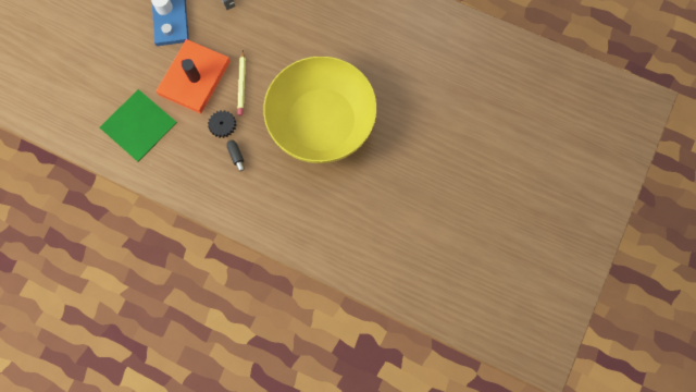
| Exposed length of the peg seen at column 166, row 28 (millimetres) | 12 |
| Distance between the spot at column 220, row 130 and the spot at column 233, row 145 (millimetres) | 37 |
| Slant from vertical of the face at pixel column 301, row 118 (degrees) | 90 |
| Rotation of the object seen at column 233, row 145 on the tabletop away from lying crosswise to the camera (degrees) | 67 |
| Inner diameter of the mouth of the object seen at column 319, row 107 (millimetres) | 167 |
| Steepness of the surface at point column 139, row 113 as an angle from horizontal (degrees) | 0 |
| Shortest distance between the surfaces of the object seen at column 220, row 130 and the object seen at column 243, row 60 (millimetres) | 7 |
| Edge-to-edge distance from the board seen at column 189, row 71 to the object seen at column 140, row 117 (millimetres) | 14 |
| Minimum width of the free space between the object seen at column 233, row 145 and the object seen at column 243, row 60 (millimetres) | 44 |
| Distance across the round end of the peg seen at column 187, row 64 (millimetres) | 20 |
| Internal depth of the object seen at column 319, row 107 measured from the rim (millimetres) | 47 |
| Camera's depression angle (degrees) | 75 |
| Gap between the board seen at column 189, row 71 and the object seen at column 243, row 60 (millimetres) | 16 |
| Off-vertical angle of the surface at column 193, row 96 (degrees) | 90 |
